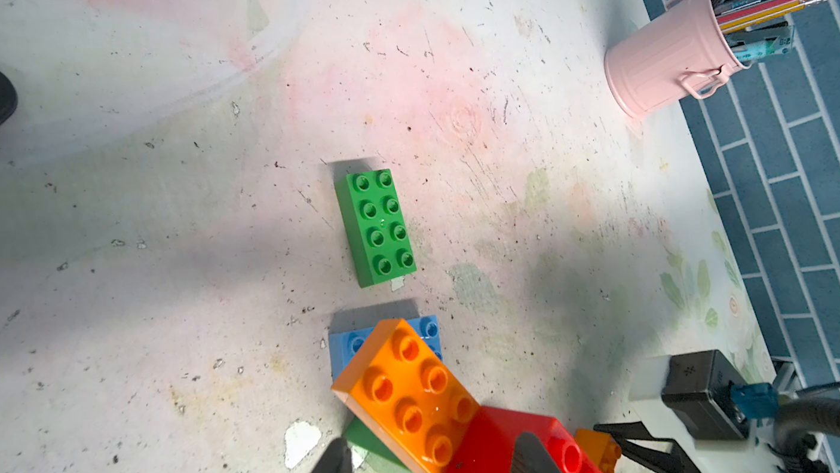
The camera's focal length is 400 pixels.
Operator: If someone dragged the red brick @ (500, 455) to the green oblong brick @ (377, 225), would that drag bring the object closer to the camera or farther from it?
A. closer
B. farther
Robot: B. farther
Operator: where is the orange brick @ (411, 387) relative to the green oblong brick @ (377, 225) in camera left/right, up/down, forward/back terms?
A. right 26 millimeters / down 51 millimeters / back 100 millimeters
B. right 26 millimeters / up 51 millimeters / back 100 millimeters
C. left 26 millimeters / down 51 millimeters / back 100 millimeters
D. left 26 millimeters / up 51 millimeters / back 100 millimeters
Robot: A. right 26 millimeters / down 51 millimeters / back 100 millimeters
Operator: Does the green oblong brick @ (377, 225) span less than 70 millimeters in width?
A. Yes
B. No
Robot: A. Yes
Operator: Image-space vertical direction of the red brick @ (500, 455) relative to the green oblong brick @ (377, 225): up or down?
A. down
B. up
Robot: A. down
